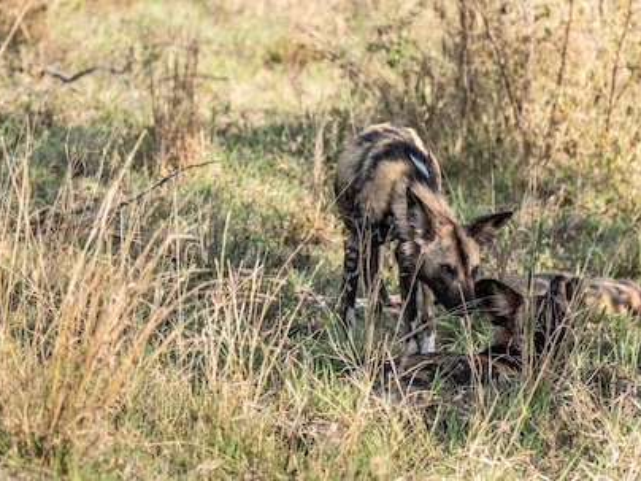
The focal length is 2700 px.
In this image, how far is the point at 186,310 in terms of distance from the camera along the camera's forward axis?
10.9 meters

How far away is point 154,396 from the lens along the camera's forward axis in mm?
8305

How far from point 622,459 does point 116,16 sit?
42.7 ft

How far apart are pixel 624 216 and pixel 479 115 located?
4.16ft

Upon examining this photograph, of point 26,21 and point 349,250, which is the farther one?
point 26,21

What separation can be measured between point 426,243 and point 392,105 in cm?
483

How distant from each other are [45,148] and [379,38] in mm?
2102

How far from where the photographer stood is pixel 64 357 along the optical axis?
780cm

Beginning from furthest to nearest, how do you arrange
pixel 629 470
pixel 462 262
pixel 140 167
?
1. pixel 140 167
2. pixel 462 262
3. pixel 629 470

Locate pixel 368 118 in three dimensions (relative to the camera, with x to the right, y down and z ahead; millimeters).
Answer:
(288, -727, 16069)

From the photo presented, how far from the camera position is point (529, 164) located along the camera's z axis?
49.9ft

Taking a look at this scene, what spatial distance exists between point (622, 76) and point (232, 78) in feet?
14.2

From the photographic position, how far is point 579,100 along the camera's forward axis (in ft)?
50.2

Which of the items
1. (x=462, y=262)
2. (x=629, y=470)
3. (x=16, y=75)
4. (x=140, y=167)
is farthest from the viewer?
(x=16, y=75)

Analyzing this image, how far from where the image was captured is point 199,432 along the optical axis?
7968 millimetres

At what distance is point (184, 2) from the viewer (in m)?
22.4

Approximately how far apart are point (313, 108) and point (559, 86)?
2.77 meters

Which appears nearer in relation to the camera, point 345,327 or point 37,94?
point 345,327

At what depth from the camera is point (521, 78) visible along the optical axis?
15.3 metres

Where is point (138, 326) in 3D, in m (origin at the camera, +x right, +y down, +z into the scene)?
(-0.54, 0.26, 8.09)

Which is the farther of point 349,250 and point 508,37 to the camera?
point 508,37

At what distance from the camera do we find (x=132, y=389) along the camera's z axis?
25.6ft

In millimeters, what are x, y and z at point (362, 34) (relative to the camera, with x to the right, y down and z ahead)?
(271, -1331, 17428)
